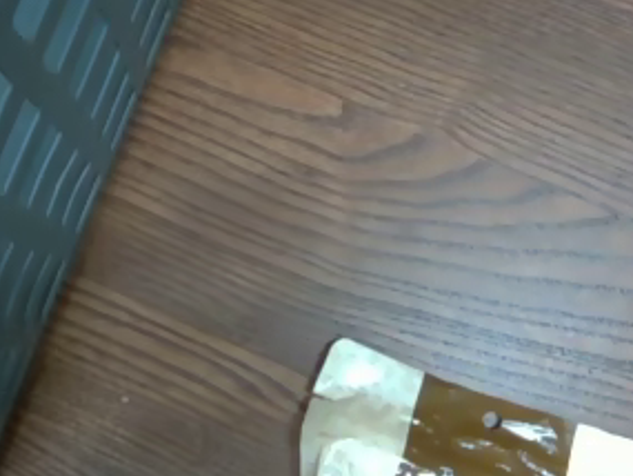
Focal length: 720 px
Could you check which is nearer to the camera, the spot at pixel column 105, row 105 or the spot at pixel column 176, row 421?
The spot at pixel column 105, row 105, by the look of it.
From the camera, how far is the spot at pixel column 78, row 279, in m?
The camera is 0.328 meters from the spot at pixel column 78, row 279.
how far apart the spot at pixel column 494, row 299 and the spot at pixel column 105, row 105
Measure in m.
Straight line: 0.187 meters.
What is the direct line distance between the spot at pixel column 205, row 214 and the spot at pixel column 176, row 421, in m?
My estimate is 0.095 meters.
